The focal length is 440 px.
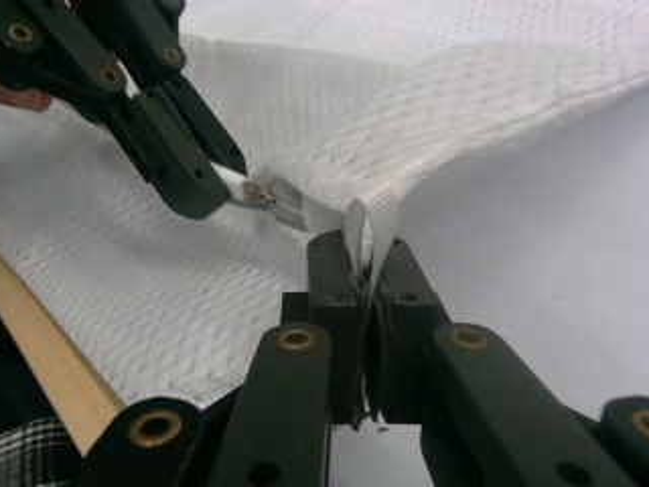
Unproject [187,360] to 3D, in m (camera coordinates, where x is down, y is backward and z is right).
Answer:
(0.044, -0.165, -0.052)

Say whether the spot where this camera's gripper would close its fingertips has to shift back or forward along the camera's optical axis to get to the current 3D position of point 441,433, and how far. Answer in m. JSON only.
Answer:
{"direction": "back", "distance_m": 0.044}

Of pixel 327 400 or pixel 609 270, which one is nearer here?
pixel 327 400

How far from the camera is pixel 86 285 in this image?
0.666ft

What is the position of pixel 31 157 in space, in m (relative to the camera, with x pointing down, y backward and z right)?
(-0.051, -0.255, -0.173)

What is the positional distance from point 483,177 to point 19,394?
0.974 ft

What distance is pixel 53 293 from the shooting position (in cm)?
20.7

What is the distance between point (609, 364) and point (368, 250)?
0.362 ft

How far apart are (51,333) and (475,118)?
8.15 inches

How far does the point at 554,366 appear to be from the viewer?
15.4 centimetres

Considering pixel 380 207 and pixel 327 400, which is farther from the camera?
pixel 380 207

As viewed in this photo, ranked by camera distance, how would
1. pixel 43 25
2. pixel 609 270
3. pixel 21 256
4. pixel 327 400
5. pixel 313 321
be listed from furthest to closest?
pixel 21 256
pixel 609 270
pixel 43 25
pixel 313 321
pixel 327 400

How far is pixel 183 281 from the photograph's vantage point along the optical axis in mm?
188

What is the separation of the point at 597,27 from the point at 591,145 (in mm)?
78

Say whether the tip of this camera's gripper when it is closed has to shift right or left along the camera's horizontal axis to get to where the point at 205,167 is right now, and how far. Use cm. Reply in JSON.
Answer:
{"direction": "left", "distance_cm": 4.3}

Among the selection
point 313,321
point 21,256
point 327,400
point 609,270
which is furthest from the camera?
point 21,256

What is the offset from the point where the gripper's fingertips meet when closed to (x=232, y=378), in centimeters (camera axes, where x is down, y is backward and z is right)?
(4.0, -3.7, -3.8)

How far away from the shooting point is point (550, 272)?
169 millimetres

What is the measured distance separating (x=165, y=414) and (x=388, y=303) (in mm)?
40

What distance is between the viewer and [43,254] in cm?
21.8

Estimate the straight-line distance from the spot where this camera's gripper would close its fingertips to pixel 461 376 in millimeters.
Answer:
54

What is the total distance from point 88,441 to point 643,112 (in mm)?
277

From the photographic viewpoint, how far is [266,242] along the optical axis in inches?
7.19

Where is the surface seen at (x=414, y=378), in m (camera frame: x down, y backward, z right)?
(0.023, -0.077, 0.016)

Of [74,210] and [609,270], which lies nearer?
[609,270]

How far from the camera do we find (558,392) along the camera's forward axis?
0.150 m

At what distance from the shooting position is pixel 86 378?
0.192 m
